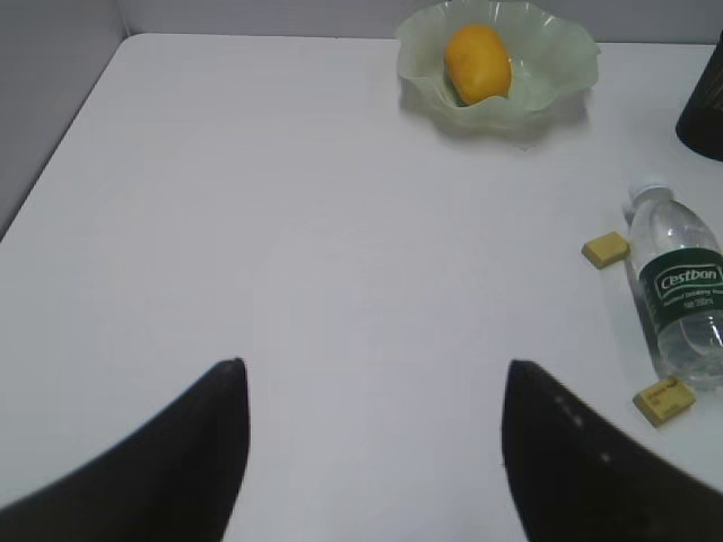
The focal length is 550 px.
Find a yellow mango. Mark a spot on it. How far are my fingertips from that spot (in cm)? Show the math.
Where the fingertips would meet: pixel (372, 397), depth: about 12.0 cm
Yellow mango: pixel (476, 53), depth: about 56.4 cm
Ahead = object depth - fingertip depth = 56.4 - 12.0 = 44.4 cm
Right of the fingertips: about 11.3 cm
Down from the fingertips: about -23.1 cm
Straight-line distance = sqrt(ahead^2 + right^2 + down^2) = sqrt(44.4^2 + 11.3^2 + (-23.1)^2) = 51.3 cm
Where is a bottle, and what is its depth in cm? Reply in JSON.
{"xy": [676, 259], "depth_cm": 38.7}
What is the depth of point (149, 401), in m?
0.370
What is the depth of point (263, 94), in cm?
60.4
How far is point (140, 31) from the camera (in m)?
0.684
